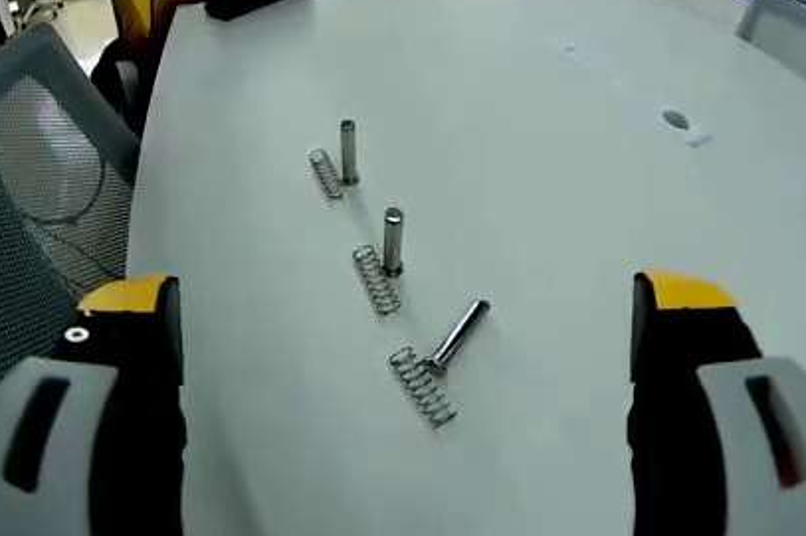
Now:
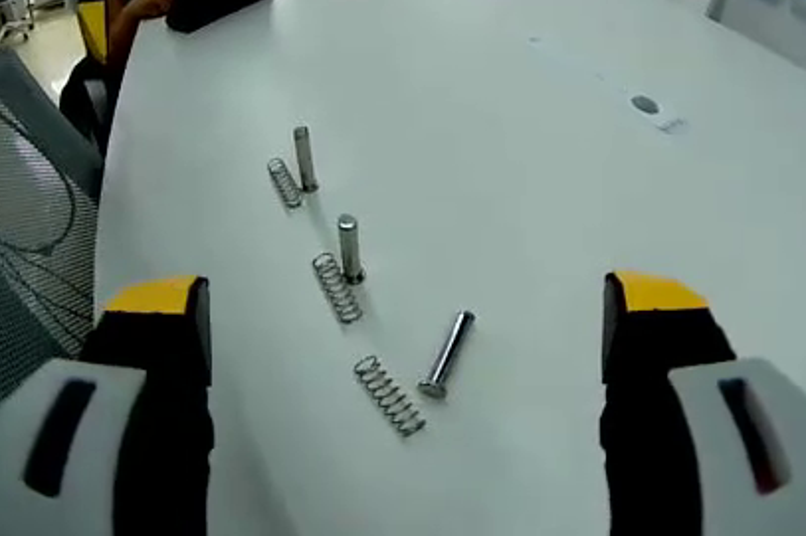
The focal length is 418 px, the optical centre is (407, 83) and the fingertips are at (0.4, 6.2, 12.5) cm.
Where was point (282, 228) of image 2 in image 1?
[322, 219]
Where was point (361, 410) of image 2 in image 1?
[394, 400]
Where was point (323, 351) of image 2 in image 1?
[360, 341]
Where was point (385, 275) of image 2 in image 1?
[416, 267]
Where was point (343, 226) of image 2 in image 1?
[390, 219]
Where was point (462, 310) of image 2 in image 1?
[479, 298]
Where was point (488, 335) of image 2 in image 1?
[507, 329]
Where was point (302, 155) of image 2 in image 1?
[346, 148]
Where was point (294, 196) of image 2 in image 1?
[336, 188]
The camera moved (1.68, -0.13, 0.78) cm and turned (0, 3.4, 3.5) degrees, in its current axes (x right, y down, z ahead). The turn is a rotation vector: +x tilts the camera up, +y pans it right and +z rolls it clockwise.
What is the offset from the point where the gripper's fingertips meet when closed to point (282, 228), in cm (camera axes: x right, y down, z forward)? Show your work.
Match in image 1: (322, 219)
Lens distortion: too large to triangulate
Estimated depth ≈ 29.2 cm
Right of the camera ≈ -9.4 cm
Down from the camera ≈ 10.9 cm
From the fingertips = (right, down, depth) − fingertips = (-9.4, 10.9, 29.2) − (0.4, 6.2, 12.5) = (-9.8, 4.7, 16.7) cm
Between the fingers? no
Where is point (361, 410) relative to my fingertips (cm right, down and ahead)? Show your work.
Match in image 1: (394, 400)
Lens distortion: too large to triangulate
Estimated depth ≈ 17.4 cm
Right of the camera ≈ -2.5 cm
Down from the camera ≈ 17.7 cm
From the fingertips = (right, down, depth) − fingertips = (-2.5, 17.7, 17.4) − (0.4, 6.2, 12.5) = (-2.9, 11.5, 4.9) cm
Between the fingers? no
